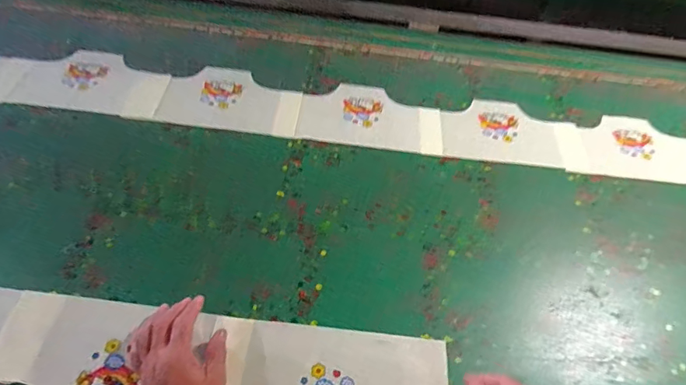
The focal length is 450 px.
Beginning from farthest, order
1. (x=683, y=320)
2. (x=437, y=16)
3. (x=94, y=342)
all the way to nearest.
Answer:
(x=437, y=16), (x=683, y=320), (x=94, y=342)

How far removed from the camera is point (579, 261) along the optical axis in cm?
72.1

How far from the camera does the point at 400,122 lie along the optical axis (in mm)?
880

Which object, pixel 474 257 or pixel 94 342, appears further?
pixel 474 257

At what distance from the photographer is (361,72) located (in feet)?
3.12

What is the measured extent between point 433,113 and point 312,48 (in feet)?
0.99

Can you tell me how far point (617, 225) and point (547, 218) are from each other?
0.12m

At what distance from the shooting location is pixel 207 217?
0.70m

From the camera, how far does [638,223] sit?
775mm

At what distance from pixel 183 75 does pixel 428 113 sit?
1.622ft

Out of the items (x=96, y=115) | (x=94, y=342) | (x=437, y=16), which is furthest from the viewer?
(x=437, y=16)

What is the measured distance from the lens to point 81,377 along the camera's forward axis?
56.8 cm

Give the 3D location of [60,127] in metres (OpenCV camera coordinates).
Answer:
(-0.499, -0.115, 0.797)

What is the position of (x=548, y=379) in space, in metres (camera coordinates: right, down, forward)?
(0.278, 0.253, 0.608)

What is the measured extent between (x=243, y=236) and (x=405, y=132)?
1.212ft

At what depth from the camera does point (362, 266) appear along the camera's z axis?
69.0 cm

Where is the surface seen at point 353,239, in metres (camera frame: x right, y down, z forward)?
(0.017, 0.074, 0.717)

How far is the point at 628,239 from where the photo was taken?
29.74 inches

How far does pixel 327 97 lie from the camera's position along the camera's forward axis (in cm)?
89.6

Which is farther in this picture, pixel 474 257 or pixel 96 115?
pixel 96 115

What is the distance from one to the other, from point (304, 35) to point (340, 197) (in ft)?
1.47

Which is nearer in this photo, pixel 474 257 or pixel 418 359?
pixel 418 359

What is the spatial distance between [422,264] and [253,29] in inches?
25.99
